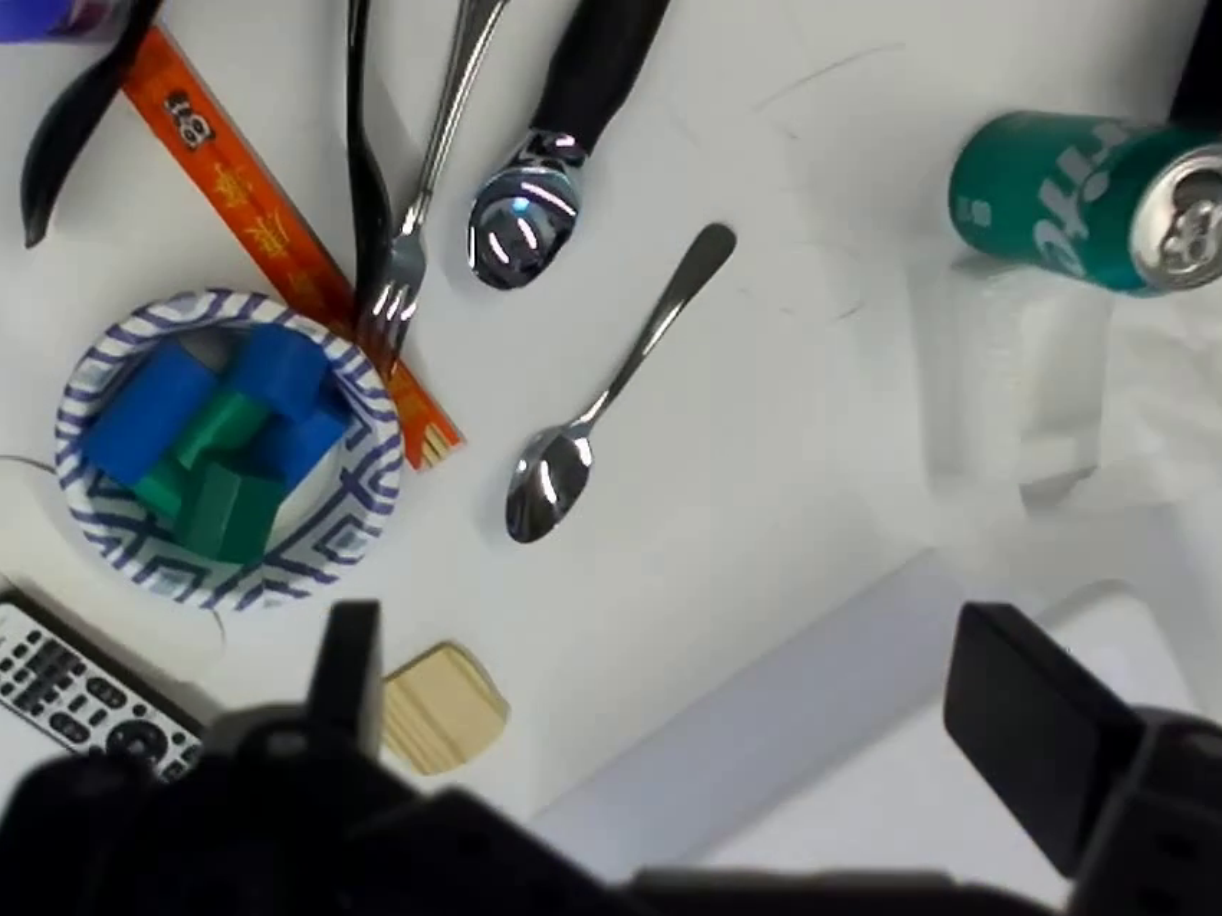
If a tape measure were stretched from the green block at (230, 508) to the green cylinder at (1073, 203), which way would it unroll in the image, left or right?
Right.
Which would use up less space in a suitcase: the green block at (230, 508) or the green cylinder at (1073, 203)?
The green block.
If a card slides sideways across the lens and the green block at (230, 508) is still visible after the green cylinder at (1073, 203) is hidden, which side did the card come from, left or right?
Right.
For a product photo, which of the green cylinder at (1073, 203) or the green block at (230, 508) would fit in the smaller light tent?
The green block.
